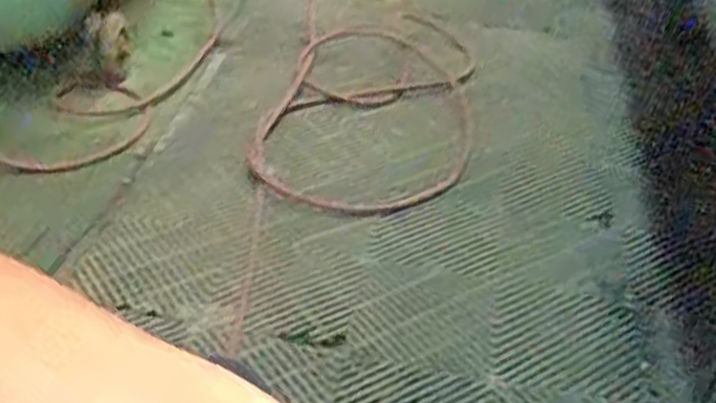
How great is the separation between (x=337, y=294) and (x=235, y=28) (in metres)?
0.906

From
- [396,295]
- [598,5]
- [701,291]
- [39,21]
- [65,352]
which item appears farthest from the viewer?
[598,5]

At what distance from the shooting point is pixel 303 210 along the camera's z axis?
4.273 ft

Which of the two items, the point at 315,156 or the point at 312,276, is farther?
the point at 315,156

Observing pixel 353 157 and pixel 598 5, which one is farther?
pixel 598 5

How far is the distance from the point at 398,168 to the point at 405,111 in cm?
20.0

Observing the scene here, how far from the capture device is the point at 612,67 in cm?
171.4

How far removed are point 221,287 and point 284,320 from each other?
0.353 feet

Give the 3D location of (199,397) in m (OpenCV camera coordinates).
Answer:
(-0.070, 0.087, 0.354)

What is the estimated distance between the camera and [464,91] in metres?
1.605

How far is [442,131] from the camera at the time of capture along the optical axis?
5.093 feet

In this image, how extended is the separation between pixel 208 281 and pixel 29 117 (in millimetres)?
483

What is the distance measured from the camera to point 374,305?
1156 millimetres

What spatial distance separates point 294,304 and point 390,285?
0.503 ft

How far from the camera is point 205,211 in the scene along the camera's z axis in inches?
50.70

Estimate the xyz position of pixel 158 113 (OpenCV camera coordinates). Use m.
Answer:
(-0.376, -0.166, 1.517)

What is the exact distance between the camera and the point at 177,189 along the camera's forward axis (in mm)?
1339

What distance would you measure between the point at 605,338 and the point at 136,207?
750 millimetres

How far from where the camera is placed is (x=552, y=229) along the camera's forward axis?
1.265 metres

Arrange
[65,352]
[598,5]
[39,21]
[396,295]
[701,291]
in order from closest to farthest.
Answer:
[65,352] → [701,291] → [396,295] → [39,21] → [598,5]

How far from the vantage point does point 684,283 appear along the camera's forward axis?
1.062m

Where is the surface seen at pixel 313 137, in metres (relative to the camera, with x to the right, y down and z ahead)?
(-0.085, -0.122, 1.530)
